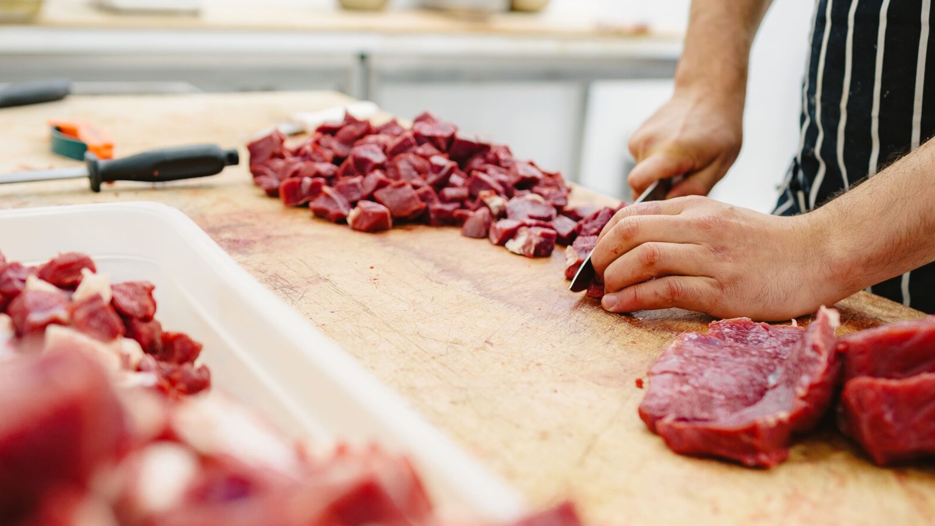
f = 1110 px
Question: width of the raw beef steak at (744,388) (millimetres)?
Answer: 130 millimetres

